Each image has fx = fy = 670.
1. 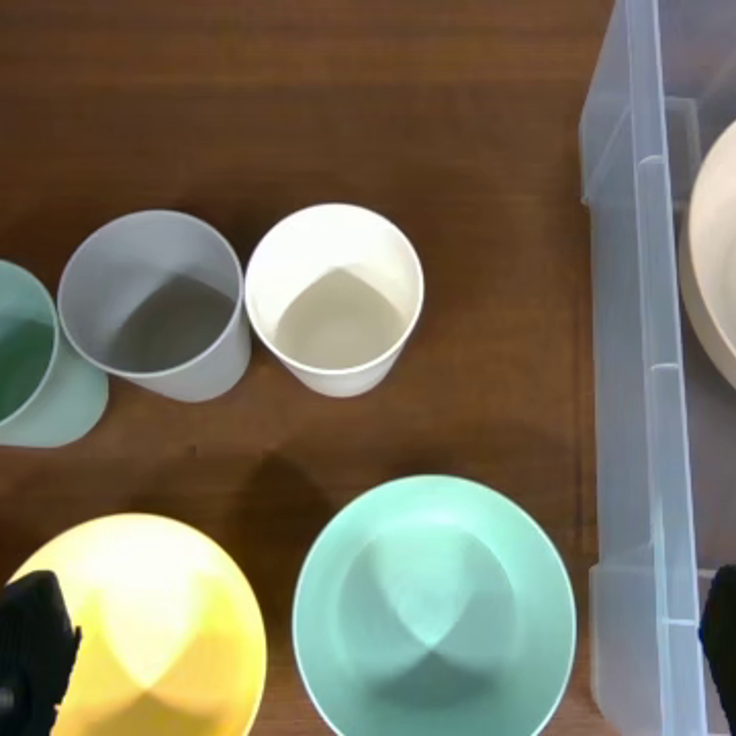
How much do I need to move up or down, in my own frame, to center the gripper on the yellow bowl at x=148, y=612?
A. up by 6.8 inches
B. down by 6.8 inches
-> B
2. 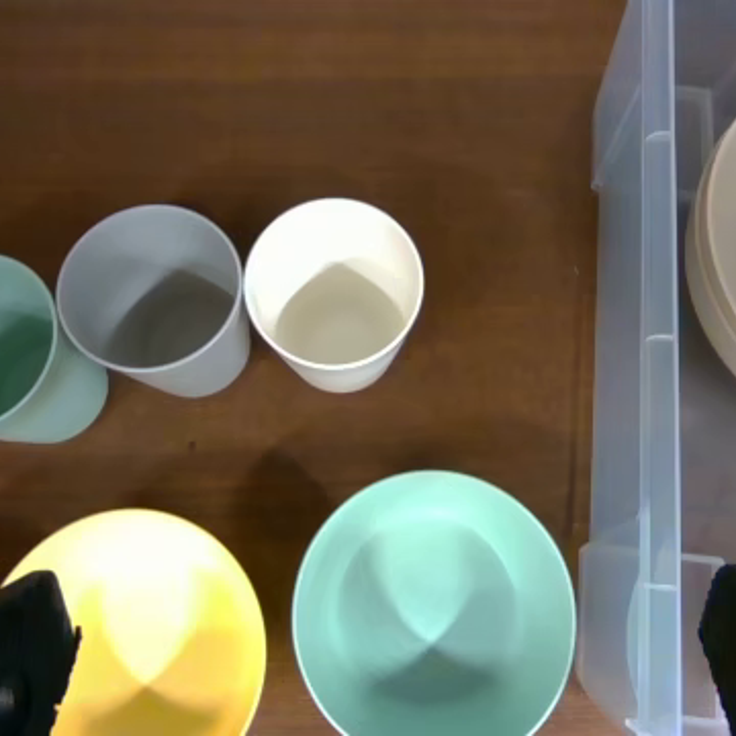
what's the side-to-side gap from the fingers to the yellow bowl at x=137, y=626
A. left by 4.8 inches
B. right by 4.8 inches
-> A
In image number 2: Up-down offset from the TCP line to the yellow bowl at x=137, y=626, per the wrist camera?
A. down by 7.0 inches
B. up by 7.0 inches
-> A
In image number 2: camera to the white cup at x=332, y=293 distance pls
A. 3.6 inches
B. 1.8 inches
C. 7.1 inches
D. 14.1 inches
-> D
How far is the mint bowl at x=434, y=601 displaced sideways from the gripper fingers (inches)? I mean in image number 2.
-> Right by 0.8 inches
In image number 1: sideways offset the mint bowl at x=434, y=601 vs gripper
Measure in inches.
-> Right by 0.8 inches
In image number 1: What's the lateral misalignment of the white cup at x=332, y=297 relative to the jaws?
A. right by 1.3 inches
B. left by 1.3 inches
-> B
